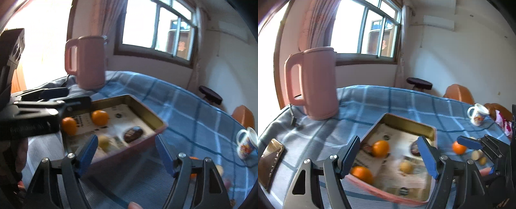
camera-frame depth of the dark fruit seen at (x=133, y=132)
0.188m.

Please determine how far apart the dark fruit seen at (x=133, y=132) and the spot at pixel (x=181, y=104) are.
0.246m.

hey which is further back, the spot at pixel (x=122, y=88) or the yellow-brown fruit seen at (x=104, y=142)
The spot at pixel (x=122, y=88).

